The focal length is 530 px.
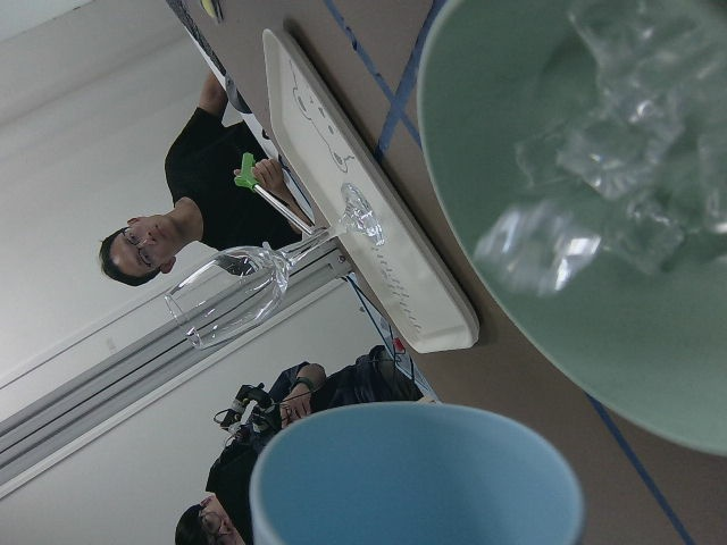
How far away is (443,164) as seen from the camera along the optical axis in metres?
0.190

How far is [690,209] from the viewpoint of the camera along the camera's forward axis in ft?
0.528

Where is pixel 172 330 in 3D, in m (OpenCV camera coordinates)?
(-0.237, 0.069, 0.653)

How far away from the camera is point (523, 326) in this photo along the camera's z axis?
0.198 m

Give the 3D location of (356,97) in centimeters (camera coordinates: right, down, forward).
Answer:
(-0.6, -12.7, 37.5)

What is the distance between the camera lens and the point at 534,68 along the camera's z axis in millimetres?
168

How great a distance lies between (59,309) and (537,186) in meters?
2.768

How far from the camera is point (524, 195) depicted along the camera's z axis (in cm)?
19.9

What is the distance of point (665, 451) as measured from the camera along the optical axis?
27.4cm

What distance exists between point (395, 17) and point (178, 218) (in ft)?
5.131

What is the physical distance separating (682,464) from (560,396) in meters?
0.092

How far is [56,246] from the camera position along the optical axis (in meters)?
2.561

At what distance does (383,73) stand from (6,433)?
1.968ft

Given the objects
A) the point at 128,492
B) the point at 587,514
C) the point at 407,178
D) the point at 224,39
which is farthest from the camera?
the point at 128,492

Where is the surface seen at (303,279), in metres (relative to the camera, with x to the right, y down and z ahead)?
(-0.078, 0.006, 0.687)

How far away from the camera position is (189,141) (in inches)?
68.39

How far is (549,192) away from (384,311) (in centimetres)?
49.9

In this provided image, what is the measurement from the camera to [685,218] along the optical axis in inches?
6.44

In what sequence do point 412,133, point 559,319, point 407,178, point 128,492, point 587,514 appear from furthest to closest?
point 128,492 → point 587,514 → point 407,178 → point 412,133 → point 559,319

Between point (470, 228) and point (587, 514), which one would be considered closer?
point (470, 228)

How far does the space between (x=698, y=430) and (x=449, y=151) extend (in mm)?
115

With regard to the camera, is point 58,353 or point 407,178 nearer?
point 407,178

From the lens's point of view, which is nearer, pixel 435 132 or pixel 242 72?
pixel 435 132
